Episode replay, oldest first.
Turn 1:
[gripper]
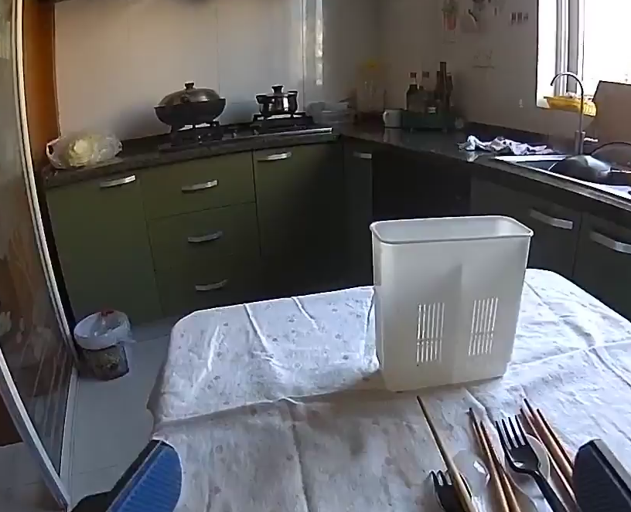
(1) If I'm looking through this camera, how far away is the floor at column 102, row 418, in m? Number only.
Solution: 1.50
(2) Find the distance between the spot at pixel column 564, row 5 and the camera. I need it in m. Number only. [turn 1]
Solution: 1.50
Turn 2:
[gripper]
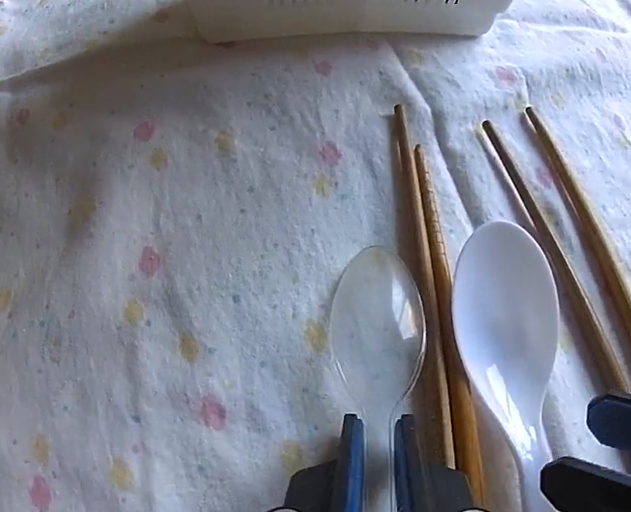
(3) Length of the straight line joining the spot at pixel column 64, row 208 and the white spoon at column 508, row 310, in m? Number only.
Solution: 0.15
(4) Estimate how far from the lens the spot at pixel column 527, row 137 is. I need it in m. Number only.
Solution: 0.17
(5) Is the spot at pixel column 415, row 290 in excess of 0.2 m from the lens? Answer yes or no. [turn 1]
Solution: Yes.
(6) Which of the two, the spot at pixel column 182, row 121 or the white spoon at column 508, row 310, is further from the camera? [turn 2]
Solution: spot at pixel column 182, row 121
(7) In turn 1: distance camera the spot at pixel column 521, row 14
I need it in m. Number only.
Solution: 1.59
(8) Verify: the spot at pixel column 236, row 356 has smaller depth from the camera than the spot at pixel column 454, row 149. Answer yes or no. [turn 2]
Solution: Yes.
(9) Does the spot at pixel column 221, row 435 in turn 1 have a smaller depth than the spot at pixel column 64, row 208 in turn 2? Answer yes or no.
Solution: No.
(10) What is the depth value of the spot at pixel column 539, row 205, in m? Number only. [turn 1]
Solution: 1.01
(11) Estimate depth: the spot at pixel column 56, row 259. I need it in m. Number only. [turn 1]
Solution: 1.83
